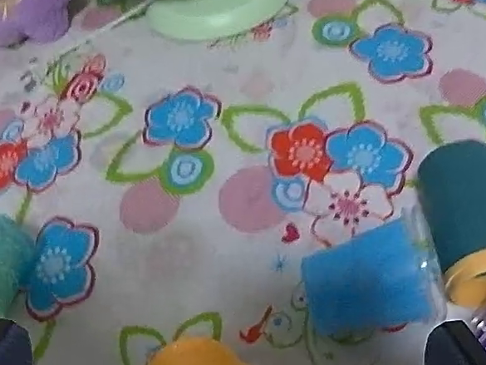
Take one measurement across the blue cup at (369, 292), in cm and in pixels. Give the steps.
Actual size ≈ 5.9 cm
Edges: (355, 236), (379, 329)
Apparent size = √((379 - 355)² + (329 - 236)²) = 96 px
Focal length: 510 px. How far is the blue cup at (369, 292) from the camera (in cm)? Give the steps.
Depth = focal length × actual size / apparent size = 510 × 5.9 / 96 = 31.3 cm
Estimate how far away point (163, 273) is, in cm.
38.2
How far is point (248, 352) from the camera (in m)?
0.33
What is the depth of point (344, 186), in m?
0.40
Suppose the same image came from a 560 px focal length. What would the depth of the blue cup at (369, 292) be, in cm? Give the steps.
Depth = focal length × actual size / apparent size = 560 × 5.9 / 96 = 34.4 cm
